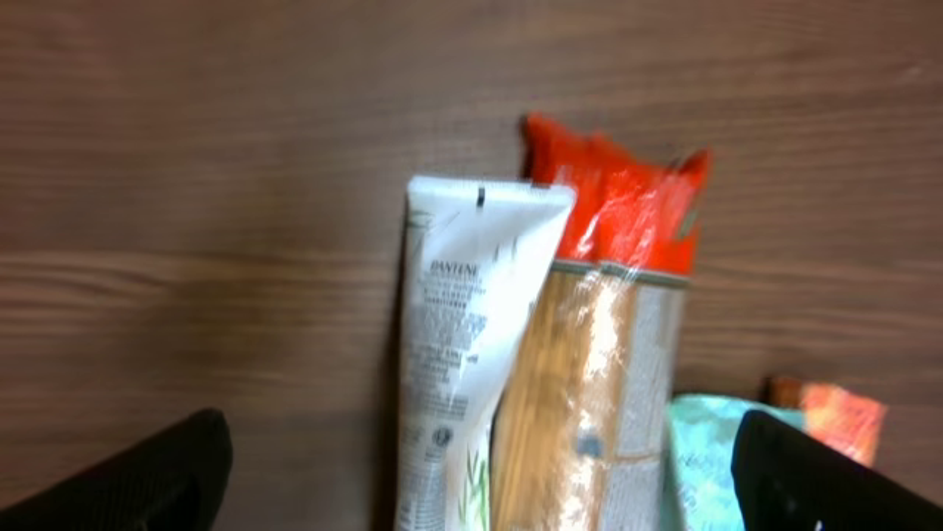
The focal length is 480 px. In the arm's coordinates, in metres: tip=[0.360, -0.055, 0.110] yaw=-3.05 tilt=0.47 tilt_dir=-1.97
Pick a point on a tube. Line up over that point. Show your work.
Tube: pixel (486, 226)
Where the gripper would land: (413, 341)
Gap right in the picture: about 0.029 m
Gap up in the picture: about 0.047 m
Picture right, in the arm's axes = (cos(yaw), sin(yaw)) = (cos(-3.05), sin(-3.05)) = (-0.996, -0.091)
Picture up, in the arm's axes = (-sin(yaw), cos(yaw)) = (0.091, -0.996)
Move = gap right * picture right + gap up * picture up = 0.029 * (-0.996, -0.091) + 0.047 * (0.091, -0.996) = (-0.025, -0.049) m
Target = tip + move = (0.360, -0.055) + (-0.025, -0.049) = (0.335, -0.104) m
Length of the move = sqrt((-0.025)^2 + (-0.049)^2) = 0.055 m
Lined up before the move (within 0.02 m)? 0.055 >= 0.02, so no
